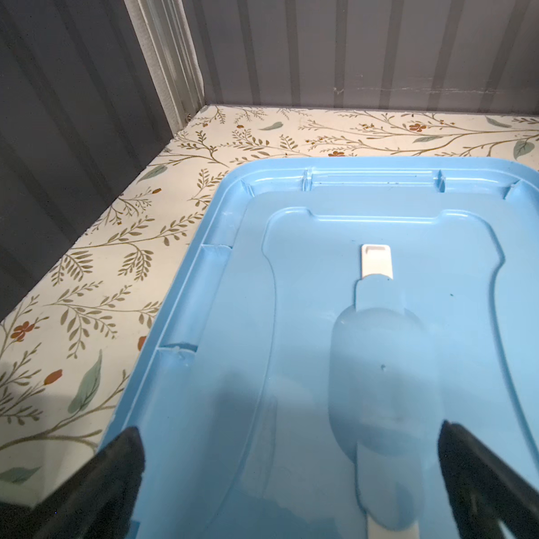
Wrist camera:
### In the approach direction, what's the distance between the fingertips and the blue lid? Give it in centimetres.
5.5

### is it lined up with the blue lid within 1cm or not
no

